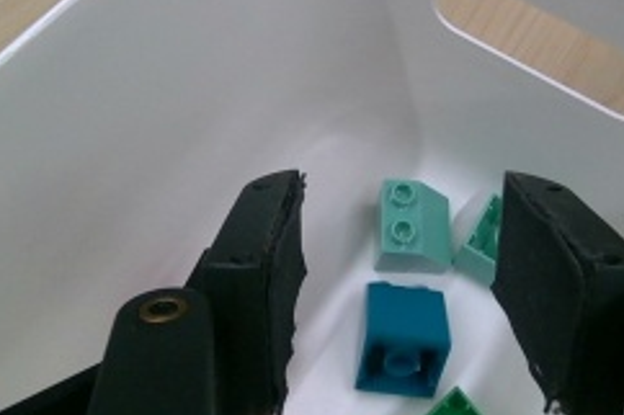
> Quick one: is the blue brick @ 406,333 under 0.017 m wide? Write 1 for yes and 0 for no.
0
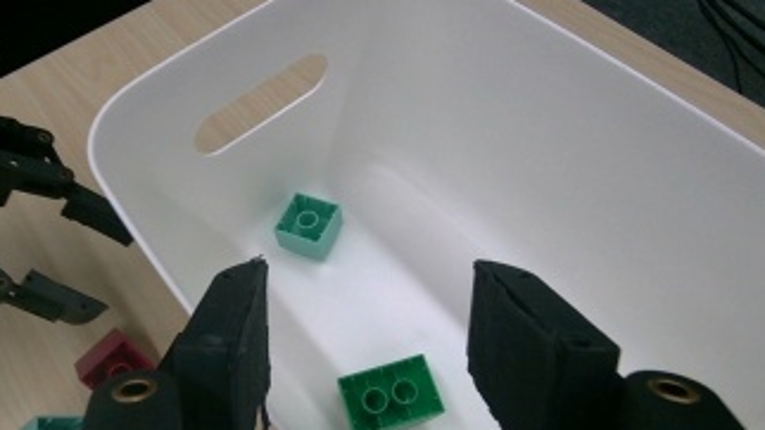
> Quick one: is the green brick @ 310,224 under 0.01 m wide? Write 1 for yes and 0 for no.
0
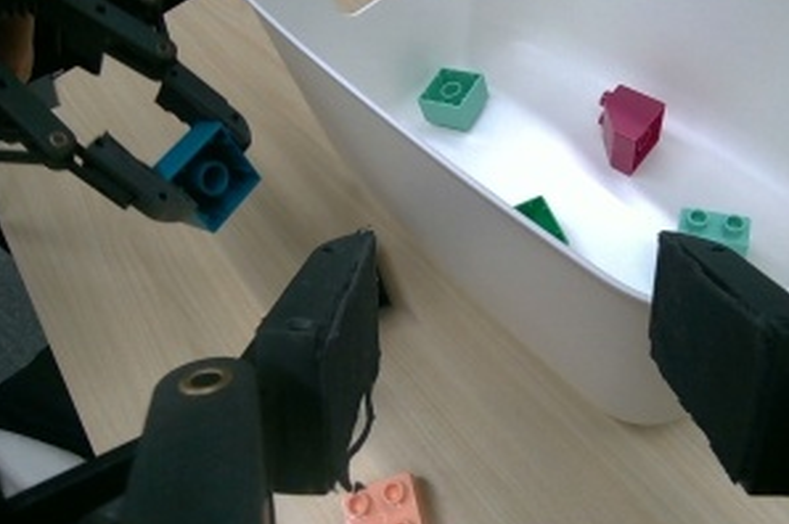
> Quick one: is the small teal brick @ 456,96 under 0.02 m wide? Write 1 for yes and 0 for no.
0
